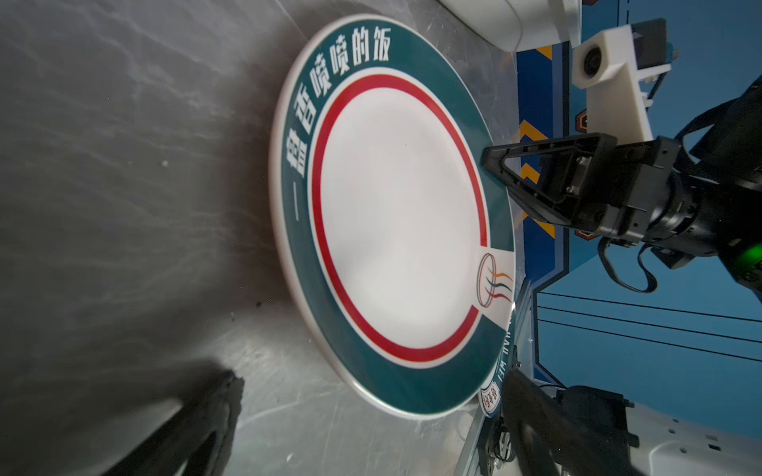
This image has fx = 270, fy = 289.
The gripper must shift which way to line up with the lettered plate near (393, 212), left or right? right
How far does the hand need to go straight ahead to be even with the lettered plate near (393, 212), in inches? 3.3
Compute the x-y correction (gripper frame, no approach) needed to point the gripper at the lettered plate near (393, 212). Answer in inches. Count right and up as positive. [0.6, 1.1]
